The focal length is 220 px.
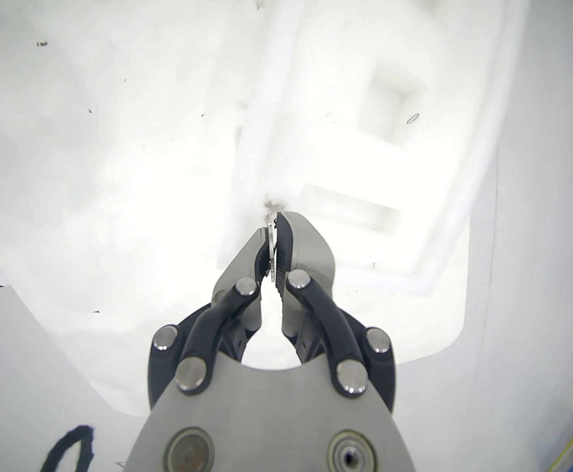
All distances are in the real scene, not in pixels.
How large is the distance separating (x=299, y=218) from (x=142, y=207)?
20.7cm

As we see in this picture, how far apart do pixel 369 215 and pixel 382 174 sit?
0.146 ft

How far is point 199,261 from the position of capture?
26.0 cm

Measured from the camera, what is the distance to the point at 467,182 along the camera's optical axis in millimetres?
212

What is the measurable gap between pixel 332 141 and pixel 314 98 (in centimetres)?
3.9

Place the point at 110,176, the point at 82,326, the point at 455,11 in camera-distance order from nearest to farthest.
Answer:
the point at 455,11 < the point at 110,176 < the point at 82,326

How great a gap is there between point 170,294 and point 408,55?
0.358 meters

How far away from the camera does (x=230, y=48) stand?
186 millimetres

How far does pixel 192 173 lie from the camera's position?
224mm

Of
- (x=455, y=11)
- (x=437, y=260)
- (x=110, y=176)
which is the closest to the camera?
(x=455, y=11)

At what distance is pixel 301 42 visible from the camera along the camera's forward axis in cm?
16.2

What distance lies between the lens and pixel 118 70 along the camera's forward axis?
188 mm

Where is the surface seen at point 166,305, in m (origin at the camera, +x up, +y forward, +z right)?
(-0.106, 0.281, -0.149)

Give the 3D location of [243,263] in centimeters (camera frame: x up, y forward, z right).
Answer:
(-1.7, 10.0, -1.6)

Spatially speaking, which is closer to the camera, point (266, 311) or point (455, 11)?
point (455, 11)

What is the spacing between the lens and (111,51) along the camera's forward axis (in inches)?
7.16

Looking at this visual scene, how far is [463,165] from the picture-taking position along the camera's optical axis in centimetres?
20.6

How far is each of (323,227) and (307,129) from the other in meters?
0.099

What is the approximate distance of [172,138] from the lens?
21.1cm

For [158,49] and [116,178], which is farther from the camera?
[116,178]

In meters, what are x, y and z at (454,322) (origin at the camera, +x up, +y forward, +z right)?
(-0.147, 0.307, 0.271)

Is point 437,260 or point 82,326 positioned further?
point 82,326

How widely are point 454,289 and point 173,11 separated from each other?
455 mm
